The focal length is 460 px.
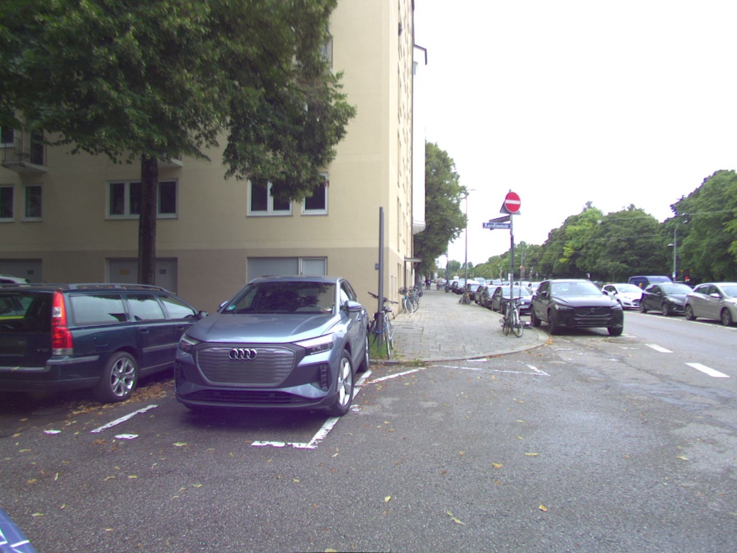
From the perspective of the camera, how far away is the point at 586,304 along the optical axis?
1307 centimetres

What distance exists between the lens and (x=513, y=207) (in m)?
13.3

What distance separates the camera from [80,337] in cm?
504

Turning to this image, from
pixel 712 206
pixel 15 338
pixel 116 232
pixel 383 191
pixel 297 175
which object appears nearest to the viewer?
pixel 15 338

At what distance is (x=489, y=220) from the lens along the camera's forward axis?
46.4 feet

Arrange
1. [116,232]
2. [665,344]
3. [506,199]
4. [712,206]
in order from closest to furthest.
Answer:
[665,344], [506,199], [116,232], [712,206]

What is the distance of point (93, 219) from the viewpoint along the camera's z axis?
16.5 m

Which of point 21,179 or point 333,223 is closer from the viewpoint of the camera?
point 333,223

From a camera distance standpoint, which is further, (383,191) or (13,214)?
(13,214)

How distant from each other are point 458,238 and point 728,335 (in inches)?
1758

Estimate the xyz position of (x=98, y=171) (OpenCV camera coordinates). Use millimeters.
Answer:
(-9966, -3774, 16505)

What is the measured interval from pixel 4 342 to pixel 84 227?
1365 centimetres

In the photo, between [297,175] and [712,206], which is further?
[712,206]

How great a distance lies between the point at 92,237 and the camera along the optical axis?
16.5 meters

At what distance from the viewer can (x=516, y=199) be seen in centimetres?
1338

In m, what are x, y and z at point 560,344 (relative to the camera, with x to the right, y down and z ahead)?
(4.70, 1.61, 11.54)

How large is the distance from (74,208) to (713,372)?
1914 centimetres

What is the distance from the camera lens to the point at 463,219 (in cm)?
5121

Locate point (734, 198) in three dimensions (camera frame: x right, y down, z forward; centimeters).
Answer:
(4810, -995, 6276)

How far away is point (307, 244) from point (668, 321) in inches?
535

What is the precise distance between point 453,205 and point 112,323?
48508 mm

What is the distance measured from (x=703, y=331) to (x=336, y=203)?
1189 centimetres

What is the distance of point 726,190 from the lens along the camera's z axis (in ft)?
221
